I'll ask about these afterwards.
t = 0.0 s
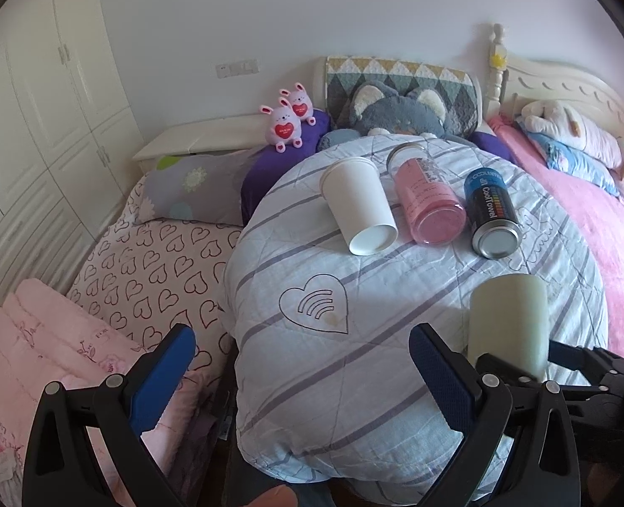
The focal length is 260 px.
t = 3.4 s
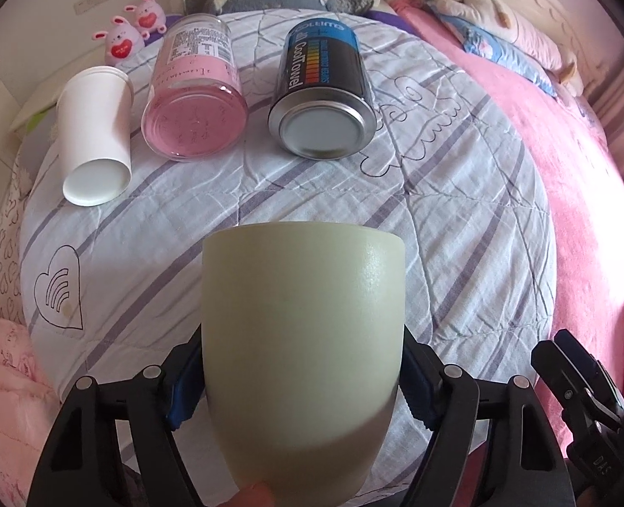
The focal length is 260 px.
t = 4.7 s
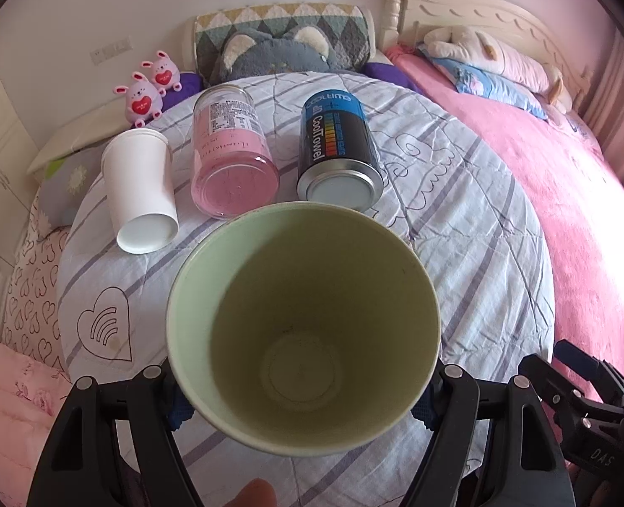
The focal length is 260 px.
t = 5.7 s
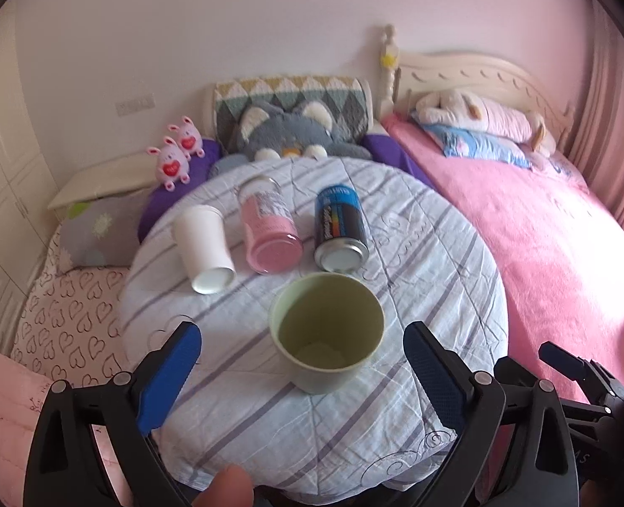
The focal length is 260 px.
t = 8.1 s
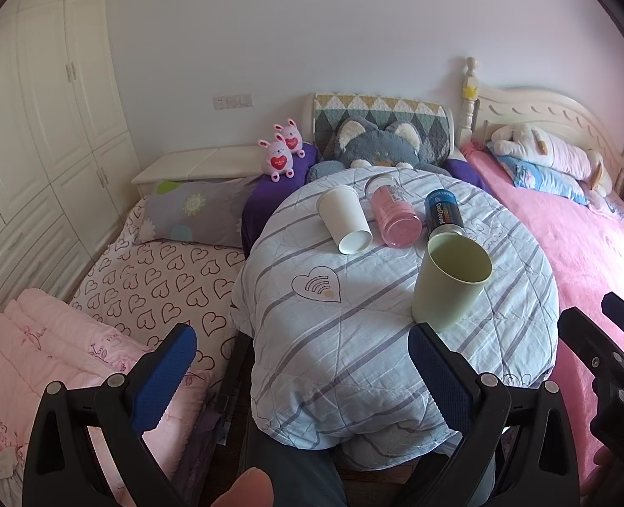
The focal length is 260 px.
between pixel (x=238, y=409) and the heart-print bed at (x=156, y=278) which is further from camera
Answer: heart-print bed at (x=156, y=278)
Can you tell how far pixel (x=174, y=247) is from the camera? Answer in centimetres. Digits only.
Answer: 106.0
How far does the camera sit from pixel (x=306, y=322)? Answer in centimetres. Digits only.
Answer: 30.1
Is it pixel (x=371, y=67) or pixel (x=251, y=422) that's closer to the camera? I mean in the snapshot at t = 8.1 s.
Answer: pixel (x=251, y=422)
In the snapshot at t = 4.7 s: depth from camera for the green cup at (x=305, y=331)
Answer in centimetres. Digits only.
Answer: 14.2
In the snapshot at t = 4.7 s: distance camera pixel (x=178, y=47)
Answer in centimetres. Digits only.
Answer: 70.8
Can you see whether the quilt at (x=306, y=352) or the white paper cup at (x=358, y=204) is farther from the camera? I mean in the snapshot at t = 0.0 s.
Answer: white paper cup
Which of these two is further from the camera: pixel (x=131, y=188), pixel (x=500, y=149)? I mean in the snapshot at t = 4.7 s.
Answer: pixel (x=500, y=149)
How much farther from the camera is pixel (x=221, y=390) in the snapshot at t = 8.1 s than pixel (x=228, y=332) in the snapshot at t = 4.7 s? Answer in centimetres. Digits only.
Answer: 54.5
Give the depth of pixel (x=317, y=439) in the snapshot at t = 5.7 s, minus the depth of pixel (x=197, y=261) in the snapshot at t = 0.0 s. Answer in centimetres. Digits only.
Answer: -66.5
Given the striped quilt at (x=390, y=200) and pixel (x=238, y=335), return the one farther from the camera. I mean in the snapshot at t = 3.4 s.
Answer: striped quilt at (x=390, y=200)
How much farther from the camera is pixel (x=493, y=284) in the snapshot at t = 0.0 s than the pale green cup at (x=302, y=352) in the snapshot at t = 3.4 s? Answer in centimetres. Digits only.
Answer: 10.2
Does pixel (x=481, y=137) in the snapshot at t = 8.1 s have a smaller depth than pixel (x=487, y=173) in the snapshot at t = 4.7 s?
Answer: no
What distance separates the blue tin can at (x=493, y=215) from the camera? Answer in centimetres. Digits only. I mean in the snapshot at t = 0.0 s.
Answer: 22.5
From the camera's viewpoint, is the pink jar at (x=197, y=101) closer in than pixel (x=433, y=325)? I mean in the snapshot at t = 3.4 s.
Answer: yes
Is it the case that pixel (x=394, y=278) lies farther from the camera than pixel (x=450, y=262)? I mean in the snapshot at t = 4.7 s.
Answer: no
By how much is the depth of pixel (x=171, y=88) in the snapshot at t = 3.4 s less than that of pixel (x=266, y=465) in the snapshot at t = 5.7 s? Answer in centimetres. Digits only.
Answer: 6.6
